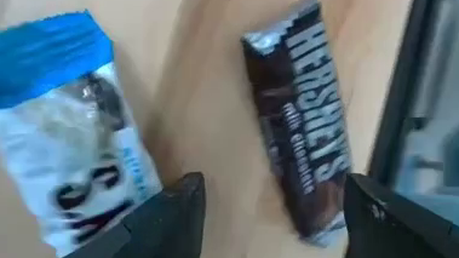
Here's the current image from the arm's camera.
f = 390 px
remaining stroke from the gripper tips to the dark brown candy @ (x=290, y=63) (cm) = 2
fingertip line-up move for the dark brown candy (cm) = right 0, up 3
